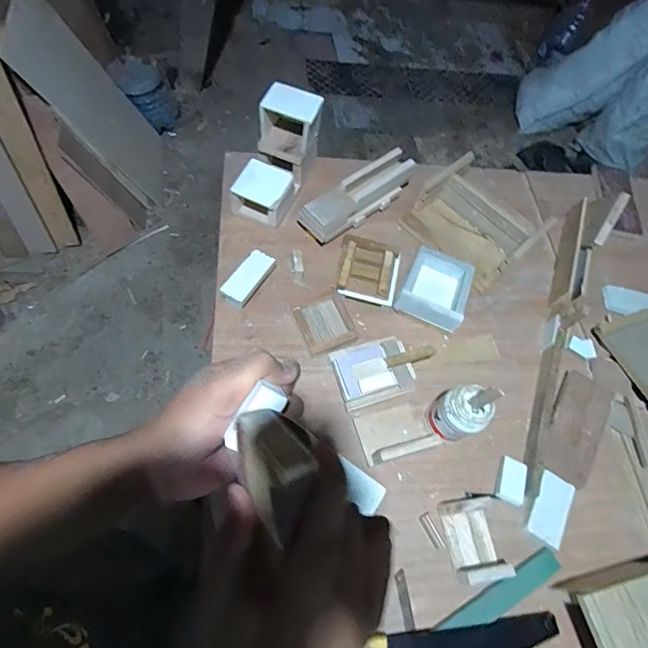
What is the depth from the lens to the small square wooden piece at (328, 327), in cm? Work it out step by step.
Edge pixels: (314, 300), (335, 349)
Physical size parallel to the image plane ≈ 10.6 cm
Apparent size = √((335 − 314)² + (349 − 300)²) = 53 px
Focal length ≈ 410 px
Depth = focal length × physical size ÷ apparent size = 410 × 10.6 ÷ 53 = 82.0 cm
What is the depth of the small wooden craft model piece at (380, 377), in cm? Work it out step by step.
Edge pixels: (338, 385), (432, 353)
Physical size parallel to the image plane ≈ 18.9 cm
Apparent size = √((432 − 338)² + (385 − 353)²) = 99 px
Depth = focal length × physical size ÷ apparent size = 410 × 18.9 ÷ 99 = 78.3 cm
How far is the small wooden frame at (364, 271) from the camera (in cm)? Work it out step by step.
Edge pixels: (373, 240), (363, 302)
Physical size parallel to the image plane ≈ 13.3 cm
Apparent size = √((373 − 363)² + (302 − 240)²) = 63 px
Depth = focal length × physical size ÷ apparent size = 410 × 13.3 ÷ 63 = 86.6 cm
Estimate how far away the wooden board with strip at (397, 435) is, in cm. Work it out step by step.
Edge pixels: (360, 443), (427, 421)
Physical size parallel to the image plane ≈ 12.4 cm
Apparent size = √((427 − 360)² + (443 − 421)²) = 71 px
Depth = focal length × physical size ÷ apparent size = 410 × 12.4 ÷ 71 = 71.6 cm
